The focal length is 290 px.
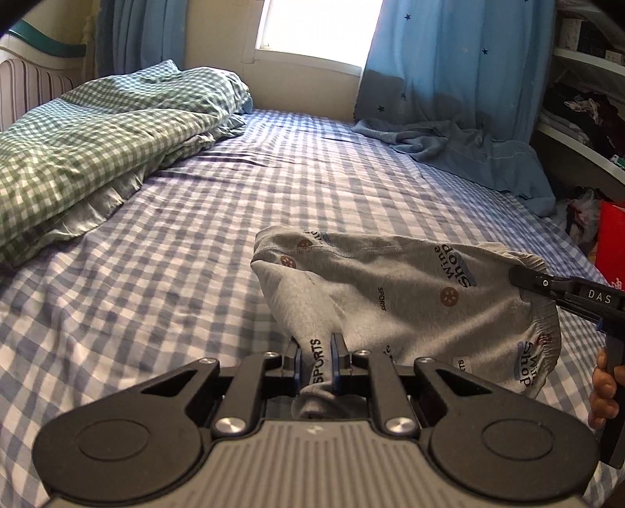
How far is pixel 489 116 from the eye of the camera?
45.11 inches

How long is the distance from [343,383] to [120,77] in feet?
3.233

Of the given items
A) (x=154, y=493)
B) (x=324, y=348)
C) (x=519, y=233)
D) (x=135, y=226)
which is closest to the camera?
(x=154, y=493)

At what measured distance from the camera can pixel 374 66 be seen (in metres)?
1.015

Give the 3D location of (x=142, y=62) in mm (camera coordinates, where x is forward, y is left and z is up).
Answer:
(800, 718, 860)

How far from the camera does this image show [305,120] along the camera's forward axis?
3.467 feet

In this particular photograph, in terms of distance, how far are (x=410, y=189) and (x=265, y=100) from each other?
84.7 cm

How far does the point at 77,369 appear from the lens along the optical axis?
18.6cm

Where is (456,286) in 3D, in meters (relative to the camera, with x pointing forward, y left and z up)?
(0.216, -0.113, -0.013)

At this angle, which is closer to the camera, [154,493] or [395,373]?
[154,493]

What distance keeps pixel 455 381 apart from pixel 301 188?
20.39 inches

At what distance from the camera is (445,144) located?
1.034 m

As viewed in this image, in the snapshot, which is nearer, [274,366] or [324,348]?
[274,366]

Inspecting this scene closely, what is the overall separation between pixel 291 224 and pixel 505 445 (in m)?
0.429

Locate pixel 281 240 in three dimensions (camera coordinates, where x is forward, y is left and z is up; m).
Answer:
(0.231, 0.027, 0.025)

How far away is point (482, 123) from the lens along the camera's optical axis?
118.2 centimetres

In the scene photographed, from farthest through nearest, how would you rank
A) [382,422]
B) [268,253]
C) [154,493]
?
[268,253] > [382,422] > [154,493]

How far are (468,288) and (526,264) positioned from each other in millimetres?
69

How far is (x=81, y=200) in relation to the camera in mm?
333

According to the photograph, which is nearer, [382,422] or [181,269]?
[382,422]

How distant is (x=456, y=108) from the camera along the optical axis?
1.149m

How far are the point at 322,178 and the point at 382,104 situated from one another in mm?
858

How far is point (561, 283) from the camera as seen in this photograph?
0.191m
